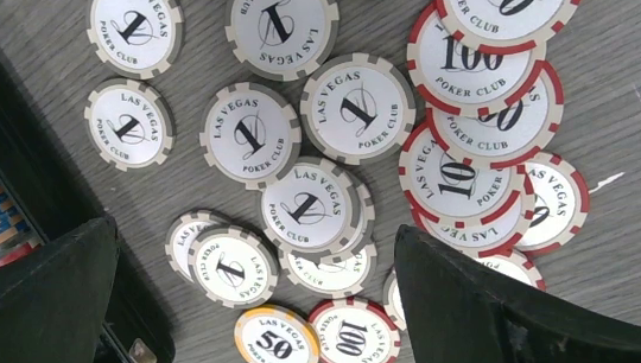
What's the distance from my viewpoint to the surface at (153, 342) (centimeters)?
22.1
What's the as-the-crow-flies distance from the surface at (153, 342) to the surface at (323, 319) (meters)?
0.076
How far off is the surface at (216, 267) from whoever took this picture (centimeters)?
21.5
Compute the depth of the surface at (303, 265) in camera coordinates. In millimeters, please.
210
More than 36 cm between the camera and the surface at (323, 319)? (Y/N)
N.
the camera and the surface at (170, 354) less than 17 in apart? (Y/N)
Y.
